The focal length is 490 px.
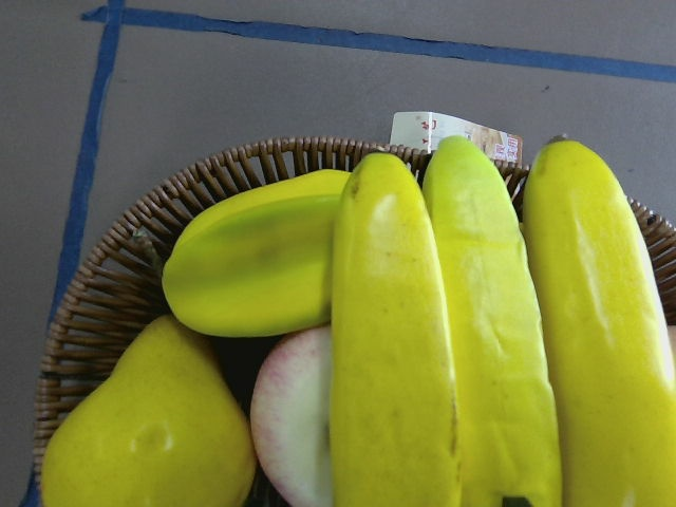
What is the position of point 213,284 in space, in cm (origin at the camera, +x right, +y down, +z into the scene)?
(-4.8, 1.3, 18.8)

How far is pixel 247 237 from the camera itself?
18.4 cm

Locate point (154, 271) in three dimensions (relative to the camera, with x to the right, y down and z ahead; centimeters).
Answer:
(-8.4, 0.9, 22.2)

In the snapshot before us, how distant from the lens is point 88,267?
8.21 inches

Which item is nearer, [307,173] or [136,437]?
[136,437]

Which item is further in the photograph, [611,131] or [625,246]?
[611,131]

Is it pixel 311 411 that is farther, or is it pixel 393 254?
pixel 311 411

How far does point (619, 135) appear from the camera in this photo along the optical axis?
0.273m

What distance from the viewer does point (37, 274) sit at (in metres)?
0.250

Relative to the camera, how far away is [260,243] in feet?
0.605

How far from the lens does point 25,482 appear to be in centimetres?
23.6

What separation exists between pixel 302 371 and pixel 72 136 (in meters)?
0.187

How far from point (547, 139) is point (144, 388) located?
0.776ft

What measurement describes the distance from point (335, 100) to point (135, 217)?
0.123 m

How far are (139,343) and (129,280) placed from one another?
34 millimetres

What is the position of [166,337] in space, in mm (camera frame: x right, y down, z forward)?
(-70, 35, 199)

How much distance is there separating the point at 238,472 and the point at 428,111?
7.98 inches

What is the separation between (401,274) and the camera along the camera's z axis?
143 mm

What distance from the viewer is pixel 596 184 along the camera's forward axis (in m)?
0.164

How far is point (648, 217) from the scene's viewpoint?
220mm

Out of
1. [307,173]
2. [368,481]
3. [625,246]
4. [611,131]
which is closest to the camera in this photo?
[368,481]

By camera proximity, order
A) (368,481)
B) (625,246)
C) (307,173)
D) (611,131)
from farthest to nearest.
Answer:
(611,131) → (307,173) → (625,246) → (368,481)

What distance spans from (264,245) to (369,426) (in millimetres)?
79
